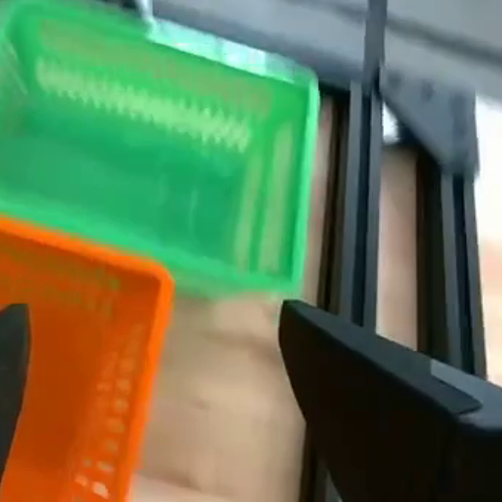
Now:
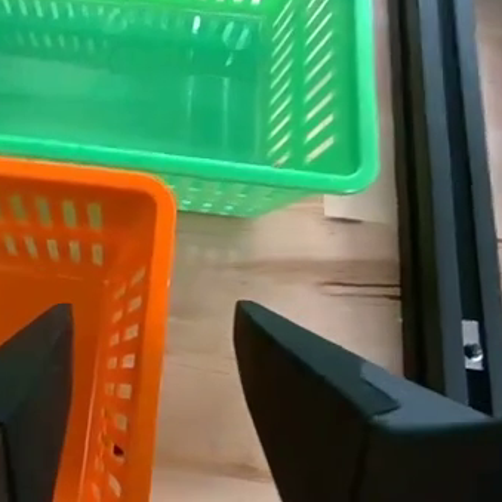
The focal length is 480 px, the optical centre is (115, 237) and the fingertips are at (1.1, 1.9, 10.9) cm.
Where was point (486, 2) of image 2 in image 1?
[390, 167]
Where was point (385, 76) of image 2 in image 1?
[319, 211]
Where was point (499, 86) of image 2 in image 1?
[393, 231]
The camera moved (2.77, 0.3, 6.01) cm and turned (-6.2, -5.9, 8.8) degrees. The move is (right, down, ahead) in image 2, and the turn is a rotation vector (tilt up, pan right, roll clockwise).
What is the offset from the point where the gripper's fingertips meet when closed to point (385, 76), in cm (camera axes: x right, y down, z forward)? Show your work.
Same point in image 1: (319, 211)
Lens distortion: small
Without the rotation = (319, 211) rotated by (6.2, 5.9, -8.8) degrees = (373, 119)
Shift in y = 119 - 76 = 43 px
Pixels from centre = 119 - 237 = -118 px
Depth = (focal length * move down - pixels from centre * move ahead) / shift = (480 * 0.3 - (-118) * 6.01) / 43 = (144 - (-709.18)) / 43 = 853.18 / 43 = 19.8 cm
Right of the camera ~ 11.3 cm
Down from the camera ~ -6.7 cm
From the fingertips = (right, down, depth) - fingertips = (11.3, -6.7, 19.8) - (1.1, 1.9, 10.9) = (10.2, -8.6, 8.9) cm
Between the fingers? no
